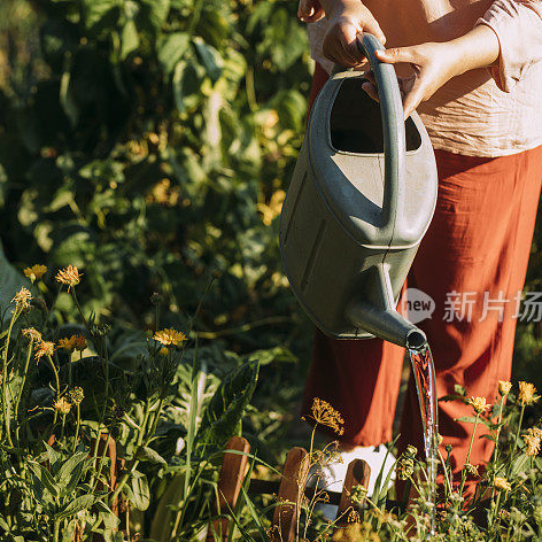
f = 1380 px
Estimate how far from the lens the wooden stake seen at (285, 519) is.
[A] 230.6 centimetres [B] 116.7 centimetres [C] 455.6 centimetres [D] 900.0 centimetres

[A]

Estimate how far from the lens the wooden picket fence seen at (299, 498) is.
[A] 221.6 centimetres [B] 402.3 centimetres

[A]

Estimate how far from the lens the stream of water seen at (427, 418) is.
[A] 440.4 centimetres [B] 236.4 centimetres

[B]

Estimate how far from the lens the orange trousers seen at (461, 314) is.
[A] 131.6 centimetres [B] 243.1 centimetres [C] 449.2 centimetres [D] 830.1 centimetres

[B]

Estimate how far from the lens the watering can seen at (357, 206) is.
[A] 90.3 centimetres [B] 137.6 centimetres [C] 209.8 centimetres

[C]

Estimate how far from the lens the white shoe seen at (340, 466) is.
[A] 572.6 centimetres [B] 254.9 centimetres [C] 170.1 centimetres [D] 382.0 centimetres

[B]

